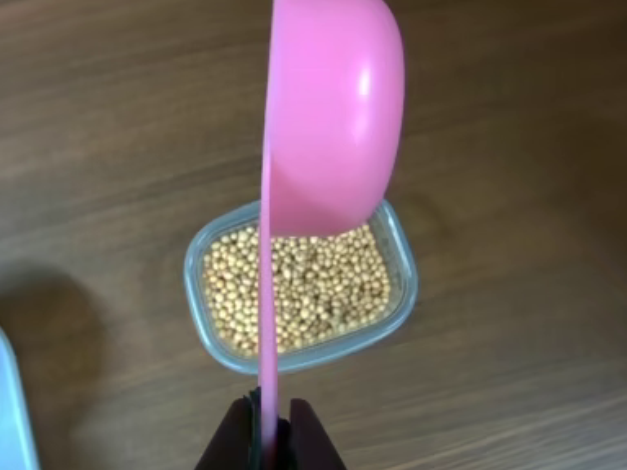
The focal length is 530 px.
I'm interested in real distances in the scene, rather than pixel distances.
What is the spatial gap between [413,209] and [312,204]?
360 mm

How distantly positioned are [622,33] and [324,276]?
37.1cm

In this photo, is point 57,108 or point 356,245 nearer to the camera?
point 356,245

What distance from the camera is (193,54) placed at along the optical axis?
489mm

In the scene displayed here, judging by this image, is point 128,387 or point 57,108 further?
point 57,108

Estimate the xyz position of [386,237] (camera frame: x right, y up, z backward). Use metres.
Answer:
(0.054, -0.002, -0.404)

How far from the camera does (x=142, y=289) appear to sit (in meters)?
0.443

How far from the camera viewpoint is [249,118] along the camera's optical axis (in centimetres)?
47.9

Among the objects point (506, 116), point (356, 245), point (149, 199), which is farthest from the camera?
point (506, 116)

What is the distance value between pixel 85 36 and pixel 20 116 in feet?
0.323

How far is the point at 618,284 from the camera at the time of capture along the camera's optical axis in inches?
18.24

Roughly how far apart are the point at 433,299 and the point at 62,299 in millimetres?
315

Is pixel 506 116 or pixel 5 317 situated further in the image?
pixel 506 116

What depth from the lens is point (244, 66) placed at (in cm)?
48.9

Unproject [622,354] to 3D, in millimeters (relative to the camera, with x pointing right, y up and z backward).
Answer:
(252, -98, -452)

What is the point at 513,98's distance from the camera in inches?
19.43

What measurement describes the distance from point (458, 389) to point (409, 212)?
0.495 feet

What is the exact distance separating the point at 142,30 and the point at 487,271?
38.5 cm

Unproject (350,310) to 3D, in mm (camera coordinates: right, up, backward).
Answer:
(27, -58, -407)

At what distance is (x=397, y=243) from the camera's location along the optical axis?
0.387 meters

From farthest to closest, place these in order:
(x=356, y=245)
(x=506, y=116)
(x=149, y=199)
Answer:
1. (x=506, y=116)
2. (x=149, y=199)
3. (x=356, y=245)

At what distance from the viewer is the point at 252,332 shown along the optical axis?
0.378m

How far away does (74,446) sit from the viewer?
41.5 centimetres
